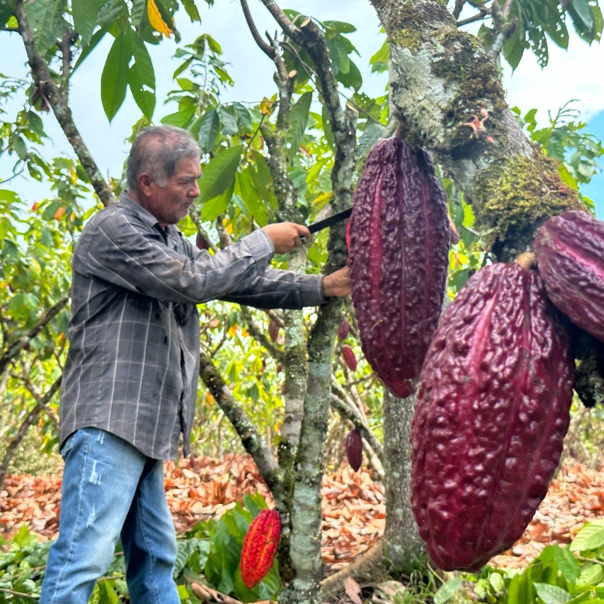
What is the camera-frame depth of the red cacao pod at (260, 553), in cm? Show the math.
Edges: (271, 509), (248, 588)
Real size across the view ≈ 27.7 cm
Apparent size = √((271 - 248)² + (588 - 509)²) = 82 px
Focal length ≈ 680 px
Distance = focal length · real size / apparent size = 680 · 27.7 / 82 = 229.7 cm
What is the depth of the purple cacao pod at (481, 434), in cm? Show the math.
Edges: (520, 264), (462, 570)
Real size across the view ≈ 37.7 cm
Apparent size = √((520 - 462)² + (570 - 264)²) = 311 px
Distance = focal length · real size / apparent size = 680 · 37.7 / 311 = 82.4 cm
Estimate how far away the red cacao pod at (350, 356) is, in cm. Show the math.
Edges: (344, 344), (354, 371)
Real size across the view ≈ 14.4 cm
Apparent size = √((354 - 344)² + (371 - 344)²) = 29 px
Distance = focal length · real size / apparent size = 680 · 14.4 / 29 = 337.7 cm
